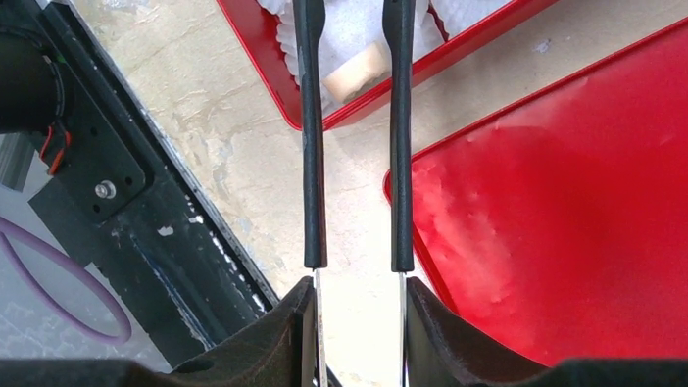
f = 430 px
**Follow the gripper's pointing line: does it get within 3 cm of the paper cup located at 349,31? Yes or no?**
yes

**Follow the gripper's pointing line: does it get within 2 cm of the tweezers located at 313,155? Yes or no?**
no

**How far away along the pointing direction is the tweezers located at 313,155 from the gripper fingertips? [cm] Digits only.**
1.9

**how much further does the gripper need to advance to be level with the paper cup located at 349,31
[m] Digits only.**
0.154

